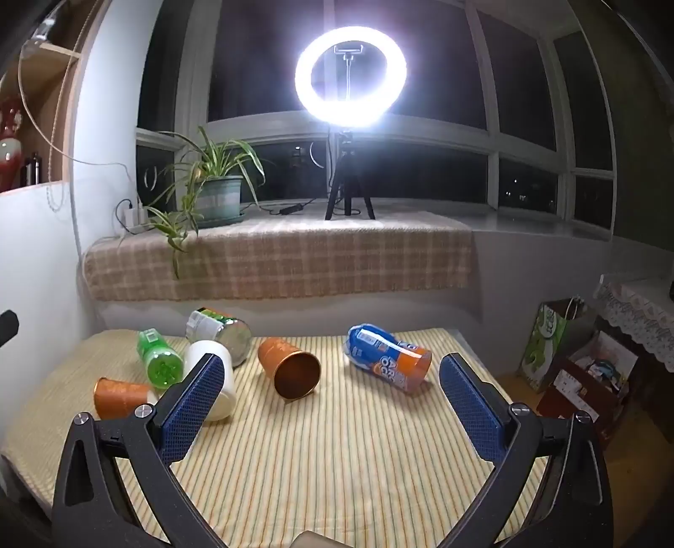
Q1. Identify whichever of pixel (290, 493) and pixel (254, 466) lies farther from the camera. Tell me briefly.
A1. Farther: pixel (254, 466)

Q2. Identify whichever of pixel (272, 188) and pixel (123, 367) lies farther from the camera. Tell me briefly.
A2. Farther: pixel (272, 188)

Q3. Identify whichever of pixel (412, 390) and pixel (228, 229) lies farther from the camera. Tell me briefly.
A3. Farther: pixel (228, 229)

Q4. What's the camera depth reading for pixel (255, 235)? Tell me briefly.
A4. The depth is 0.450 meters.

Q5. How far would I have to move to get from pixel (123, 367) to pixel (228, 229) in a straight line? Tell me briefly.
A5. About 0.351 meters.

